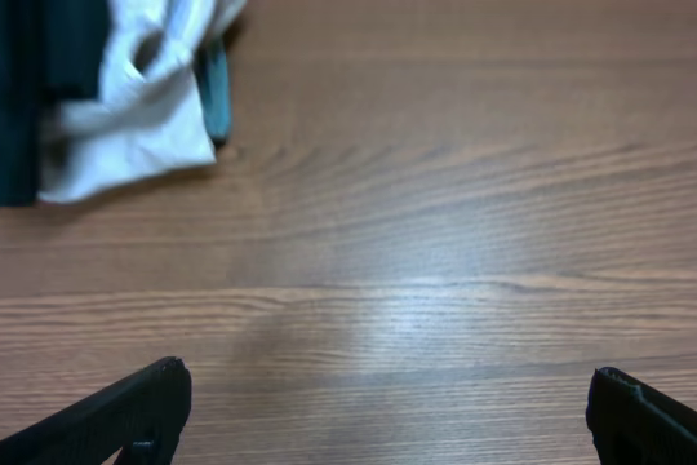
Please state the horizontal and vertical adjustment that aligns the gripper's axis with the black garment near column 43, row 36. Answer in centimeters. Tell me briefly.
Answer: Move the gripper 19.7cm to the left and 6.9cm up.
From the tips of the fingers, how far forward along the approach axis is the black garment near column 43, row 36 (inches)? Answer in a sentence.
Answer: The approach depth from the fingertips to the black garment near column 43, row 36 is about 7.4in.
